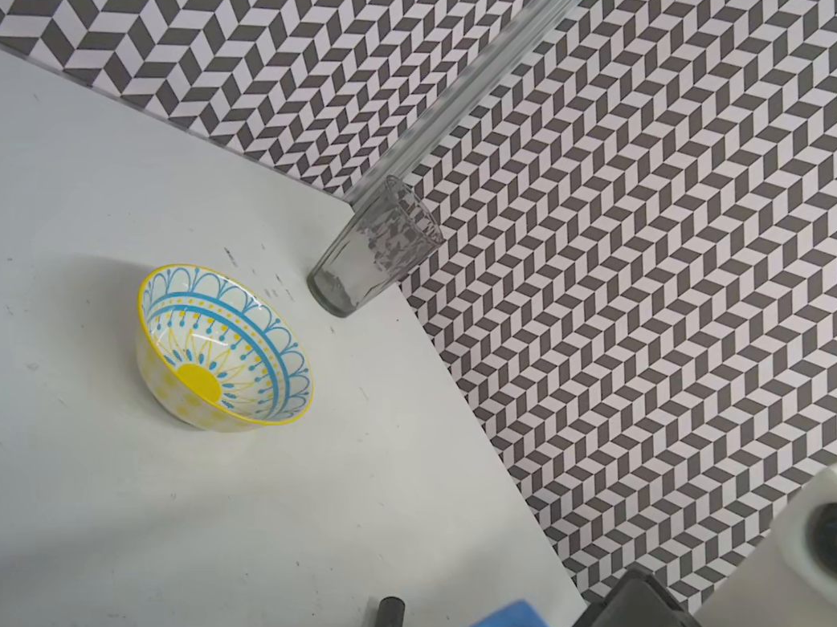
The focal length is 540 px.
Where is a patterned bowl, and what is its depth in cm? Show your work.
Pixel: (218, 353)
Edge pixels: (136, 348), (300, 348)
Apparent size = 300 - 136 = 164 px
True size ≈ 11.5 cm
Distance from the camera = focal length · true size / apparent size = 540 · 11.5 / 164 = 37.9 cm
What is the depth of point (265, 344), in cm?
41.3
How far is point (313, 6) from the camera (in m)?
0.549
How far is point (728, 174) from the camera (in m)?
0.678
